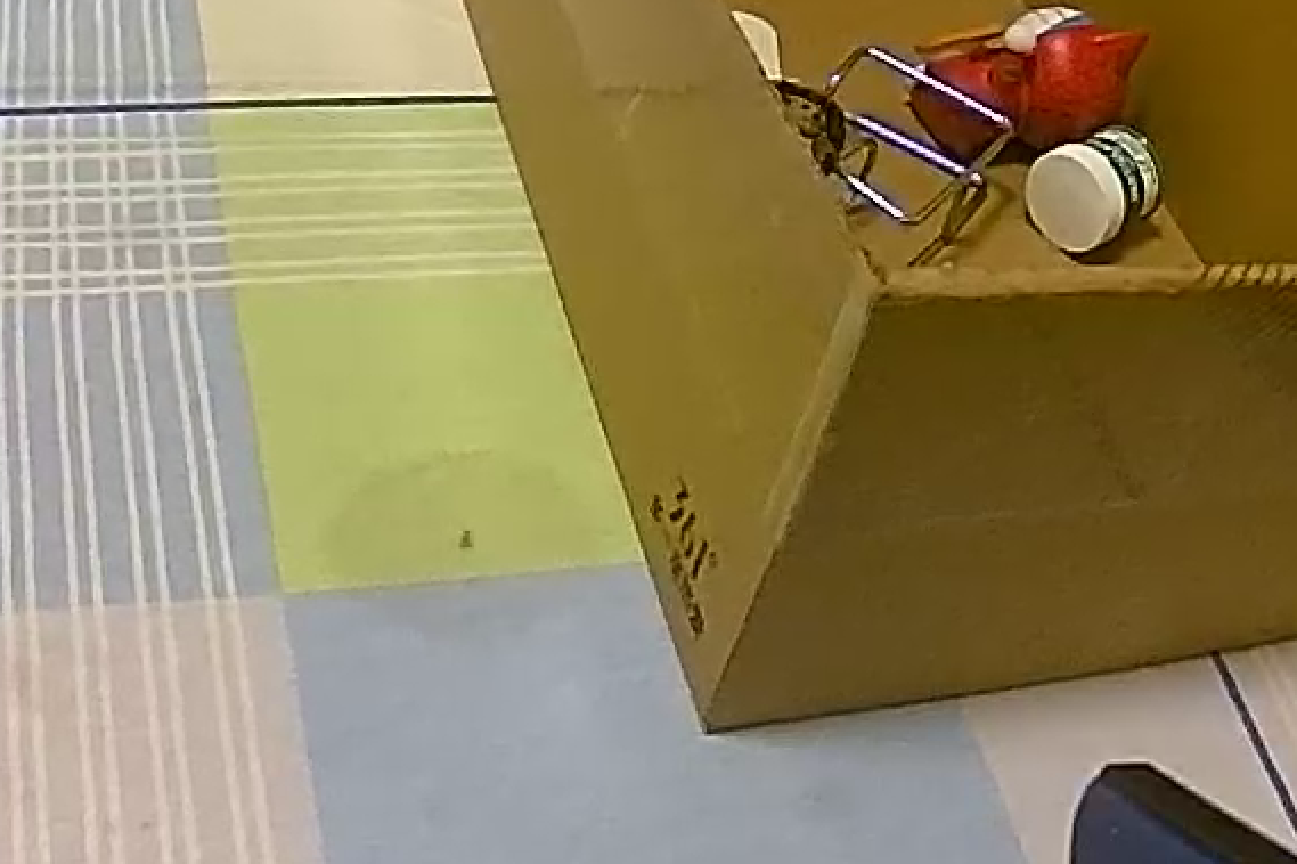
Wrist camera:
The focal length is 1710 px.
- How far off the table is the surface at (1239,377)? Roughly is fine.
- Approximately 107 millimetres
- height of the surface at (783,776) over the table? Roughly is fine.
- Approximately 0 millimetres
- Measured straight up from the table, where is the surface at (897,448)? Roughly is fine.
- Approximately 93 millimetres
